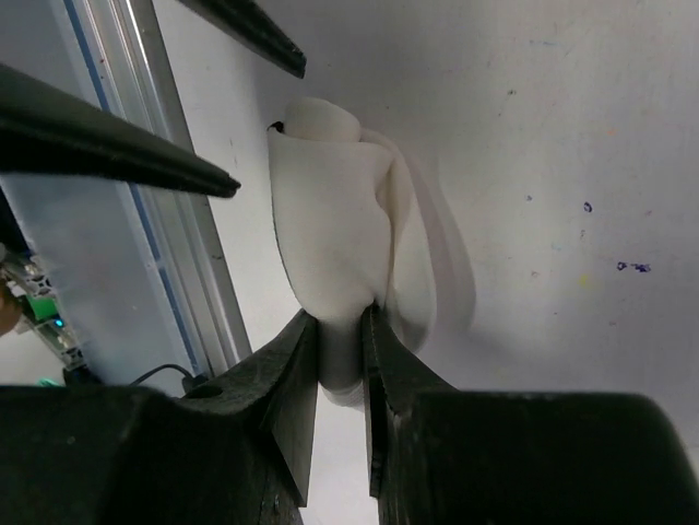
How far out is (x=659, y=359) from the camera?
3.80 inches

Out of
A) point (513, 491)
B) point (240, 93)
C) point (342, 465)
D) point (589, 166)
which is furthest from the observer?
point (342, 465)

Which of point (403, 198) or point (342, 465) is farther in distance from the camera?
point (342, 465)

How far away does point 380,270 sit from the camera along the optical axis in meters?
0.126

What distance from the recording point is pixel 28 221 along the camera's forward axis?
1.766 feet

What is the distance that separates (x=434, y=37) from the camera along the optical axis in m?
0.104

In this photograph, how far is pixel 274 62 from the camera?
0.109m

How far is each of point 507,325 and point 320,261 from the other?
2.18 inches

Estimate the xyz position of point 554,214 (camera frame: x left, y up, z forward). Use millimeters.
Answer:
(-46, 11, 100)

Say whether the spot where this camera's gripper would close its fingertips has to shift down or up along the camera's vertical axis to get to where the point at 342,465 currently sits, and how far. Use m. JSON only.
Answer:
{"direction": "down", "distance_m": 0.087}

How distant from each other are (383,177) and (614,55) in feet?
0.190

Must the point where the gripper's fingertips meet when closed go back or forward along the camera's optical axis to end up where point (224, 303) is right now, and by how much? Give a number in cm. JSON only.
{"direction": "forward", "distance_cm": 9.1}

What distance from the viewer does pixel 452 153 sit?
11.2 centimetres

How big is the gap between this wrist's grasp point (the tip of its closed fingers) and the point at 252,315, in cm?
8.9

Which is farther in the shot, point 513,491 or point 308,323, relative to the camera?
point 308,323

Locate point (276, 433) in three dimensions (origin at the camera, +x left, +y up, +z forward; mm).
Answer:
(13, -28, 69)

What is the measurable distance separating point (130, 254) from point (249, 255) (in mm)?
160

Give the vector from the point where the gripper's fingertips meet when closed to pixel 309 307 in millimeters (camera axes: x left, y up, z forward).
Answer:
(9, 5, -26)

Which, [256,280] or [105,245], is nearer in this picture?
[256,280]

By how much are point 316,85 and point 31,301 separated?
70.3 cm

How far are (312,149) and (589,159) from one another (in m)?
0.064

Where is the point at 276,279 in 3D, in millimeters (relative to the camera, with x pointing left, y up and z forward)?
(37, -9, 193)

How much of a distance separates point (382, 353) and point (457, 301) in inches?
1.61

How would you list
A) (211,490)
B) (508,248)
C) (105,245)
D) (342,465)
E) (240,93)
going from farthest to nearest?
1. (105,245)
2. (342,465)
3. (240,93)
4. (508,248)
5. (211,490)

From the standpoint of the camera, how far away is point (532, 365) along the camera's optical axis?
0.392ft

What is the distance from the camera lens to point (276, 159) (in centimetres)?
11.0

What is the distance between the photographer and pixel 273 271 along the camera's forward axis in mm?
193
